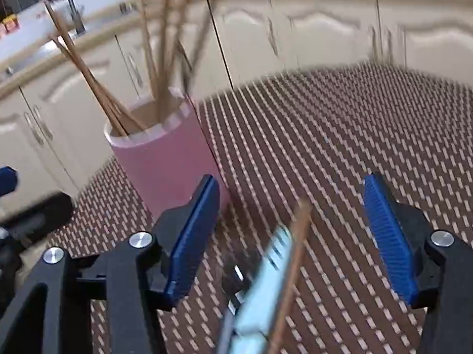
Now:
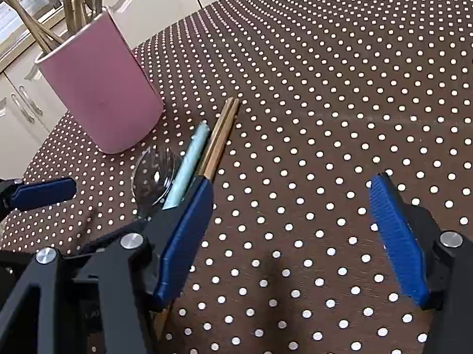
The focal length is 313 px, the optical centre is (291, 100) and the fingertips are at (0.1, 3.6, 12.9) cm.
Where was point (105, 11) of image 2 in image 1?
[188, 101]
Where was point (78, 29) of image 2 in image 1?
[163, 116]
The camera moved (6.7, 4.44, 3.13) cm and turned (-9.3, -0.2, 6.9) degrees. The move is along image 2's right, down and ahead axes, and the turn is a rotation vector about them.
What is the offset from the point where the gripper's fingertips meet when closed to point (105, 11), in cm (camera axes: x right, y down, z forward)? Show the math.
Match in image 1: (188, 101)
Lens distortion: too large to triangulate
Depth: about 21.0 cm
Right of the camera: about -14.9 cm
Down from the camera: about -7.1 cm
Offset = (right, down, depth) - fingertips = (-14.9, -7.1, 21.0) - (0.1, 3.6, 12.9) = (-15.0, -10.7, 8.1) cm
If I closed now, would that point be between the fingertips? no
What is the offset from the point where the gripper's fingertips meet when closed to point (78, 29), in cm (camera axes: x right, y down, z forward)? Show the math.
Match in image 1: (163, 116)
Lens distortion: too large to triangulate
Depth: about 19.2 cm
Right of the camera: about -16.1 cm
Down from the camera: about -5.4 cm
Offset = (right, down, depth) - fingertips = (-16.1, -5.4, 19.2) - (0.1, 3.6, 12.9) = (-16.2, -9.0, 6.3) cm
If I closed now, would that point be between the fingertips? no
